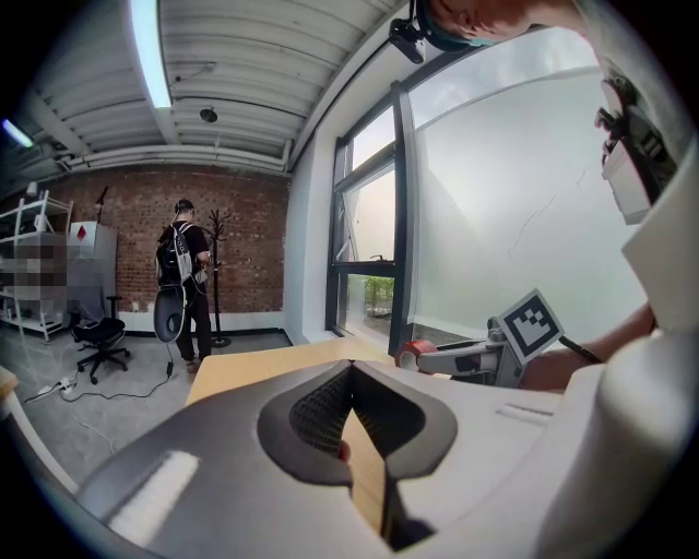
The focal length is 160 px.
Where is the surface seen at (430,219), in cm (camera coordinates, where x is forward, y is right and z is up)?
(85.1, 45.9, 33.4)

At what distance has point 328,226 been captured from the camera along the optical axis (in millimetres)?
1651

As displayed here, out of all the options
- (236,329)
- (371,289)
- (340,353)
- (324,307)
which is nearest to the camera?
(340,353)

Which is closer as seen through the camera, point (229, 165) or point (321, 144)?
point (321, 144)

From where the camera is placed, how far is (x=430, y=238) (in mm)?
857

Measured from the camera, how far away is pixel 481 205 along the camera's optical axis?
61.2 cm

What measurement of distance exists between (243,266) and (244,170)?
150.5 cm

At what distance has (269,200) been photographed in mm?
2294

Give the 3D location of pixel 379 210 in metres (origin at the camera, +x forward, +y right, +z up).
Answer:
(1.293, 0.246, 0.568)

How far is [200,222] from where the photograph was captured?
1784mm

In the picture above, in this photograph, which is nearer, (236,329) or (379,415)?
(379,415)

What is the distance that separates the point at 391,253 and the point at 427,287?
43.2cm

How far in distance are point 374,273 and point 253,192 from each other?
90.73 inches

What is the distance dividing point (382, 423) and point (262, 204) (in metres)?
2.843

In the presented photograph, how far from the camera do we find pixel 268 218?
2.322 m

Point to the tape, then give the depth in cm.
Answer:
(415,352), 23.5 cm

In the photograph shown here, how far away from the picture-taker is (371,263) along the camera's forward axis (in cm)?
118.5

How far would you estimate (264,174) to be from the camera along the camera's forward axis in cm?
220.2
